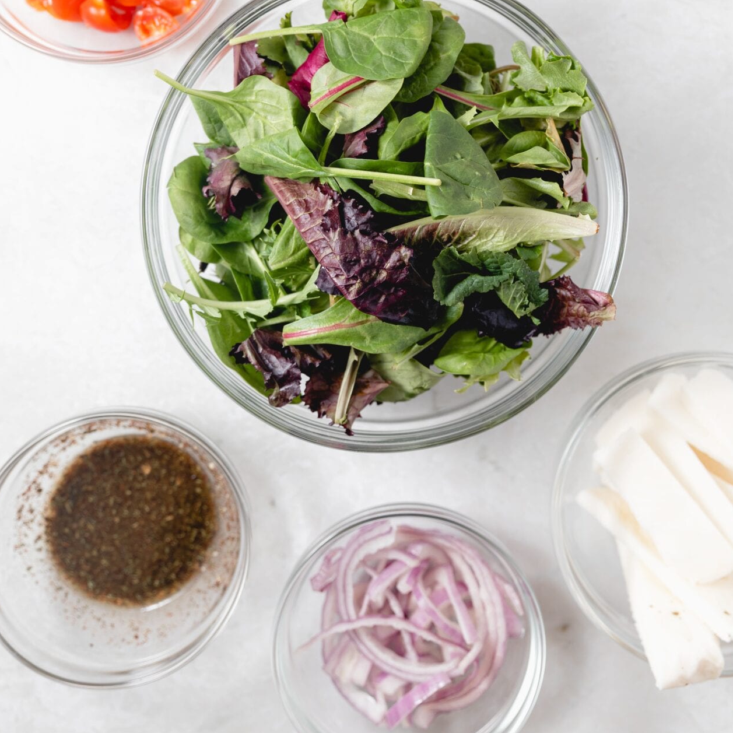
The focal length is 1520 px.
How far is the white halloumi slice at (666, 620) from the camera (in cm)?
62.2
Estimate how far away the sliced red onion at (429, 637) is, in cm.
65.8
